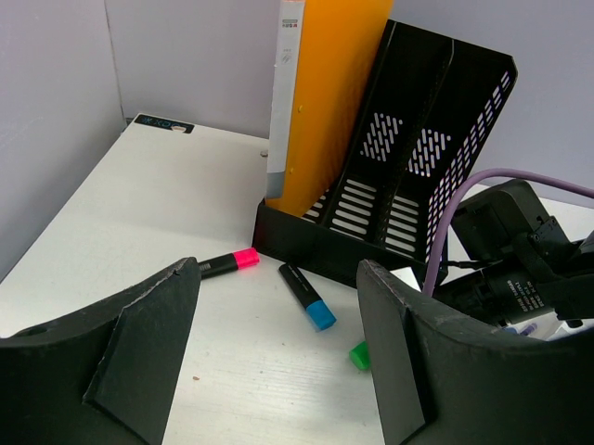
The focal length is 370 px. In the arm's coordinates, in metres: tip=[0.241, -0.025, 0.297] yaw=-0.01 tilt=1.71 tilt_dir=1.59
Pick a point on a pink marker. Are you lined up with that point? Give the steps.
Pink marker: at (227, 264)
Going straight down, the gripper lands: below the picture
Error right in the picture ≈ -0.026 m
Error up in the picture ≈ 0.222 m
Picture right, in the arm's axes = (cos(yaw), sin(yaw)) = (cos(-0.01), sin(-0.01)) = (1.000, -0.010)
Picture up, in the arm's axes = (-sin(yaw), cos(yaw)) = (0.010, 1.000)
Move = error right * picture right + error up * picture up = -0.026 * (1.000, -0.010) + 0.222 * (0.010, 1.000) = (-0.024, 0.222) m
Goal = tip + move = (0.241, -0.025) + (-0.024, 0.222) = (0.217, 0.197) m
Distance to move = sqrt((-0.024)^2 + 0.222^2) = 0.223 m
Lined up (within 0.02 m)? 0.223 >= 0.02, so no
